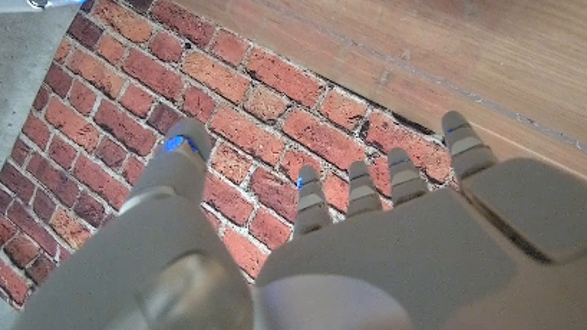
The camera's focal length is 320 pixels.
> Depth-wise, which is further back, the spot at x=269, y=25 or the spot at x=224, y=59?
The spot at x=224, y=59
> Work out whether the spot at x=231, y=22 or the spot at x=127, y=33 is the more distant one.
The spot at x=127, y=33
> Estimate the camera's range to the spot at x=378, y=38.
Approx. 0.310 metres
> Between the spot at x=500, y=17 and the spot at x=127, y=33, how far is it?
Approx. 0.863 metres
